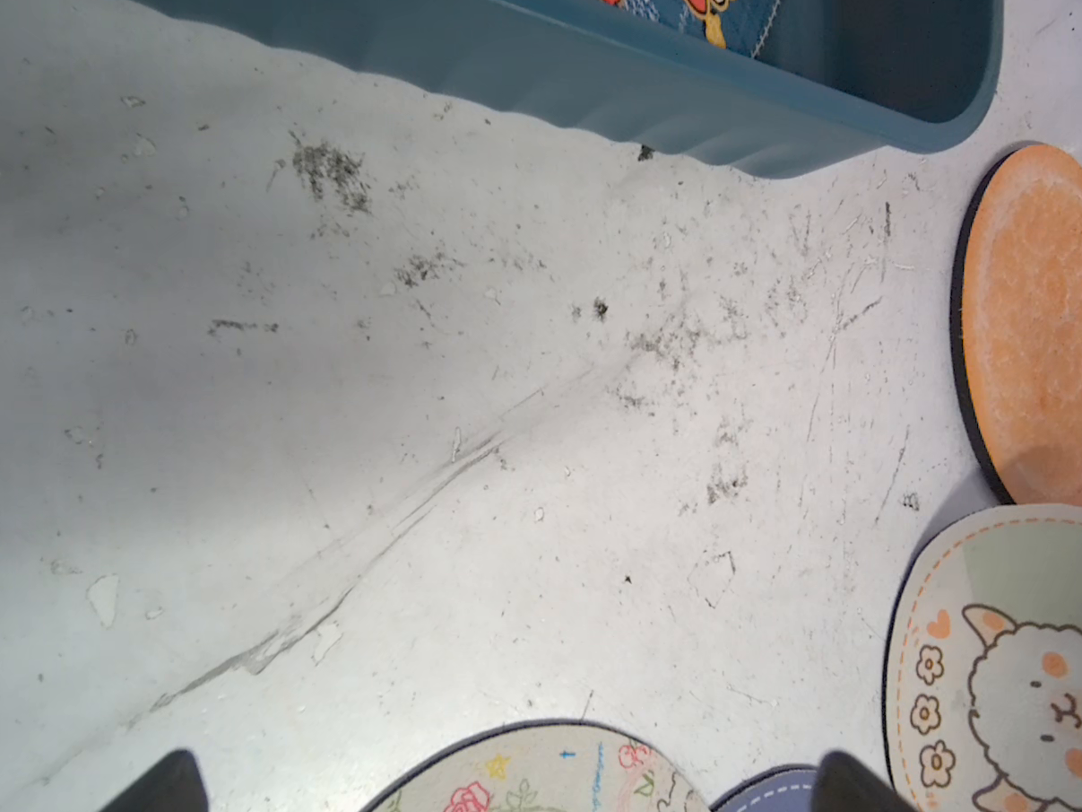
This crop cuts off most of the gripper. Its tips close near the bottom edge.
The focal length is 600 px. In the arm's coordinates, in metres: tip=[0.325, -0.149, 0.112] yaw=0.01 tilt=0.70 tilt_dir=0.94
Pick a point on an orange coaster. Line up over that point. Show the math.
Orange coaster: pixel (1042, 262)
Spot straight below the gripper: (377, 649)
Offset right in the image ≈ 0.392 m
Offset up in the image ≈ 0.169 m
Image right, in the arm's axes = (cos(yaw), sin(yaw)) = (cos(0.01), sin(0.01)) = (1.000, 0.010)
Image up, in the arm's axes = (-sin(yaw), cos(yaw)) = (-0.010, 1.000)
Move = offset right × image right + offset up × image up = 0.392 × (1.000, 0.010) + 0.169 × (-0.010, 1.000) = (0.390, 0.173) m
Target = tip + move = (0.325, -0.149) + (0.390, 0.173) = (0.715, 0.024) m
Length of the move = √(0.390² + 0.173²) = 0.427 m
Lined up before the move (within 0.02 m)? 0.427 ≥ 0.02, so no
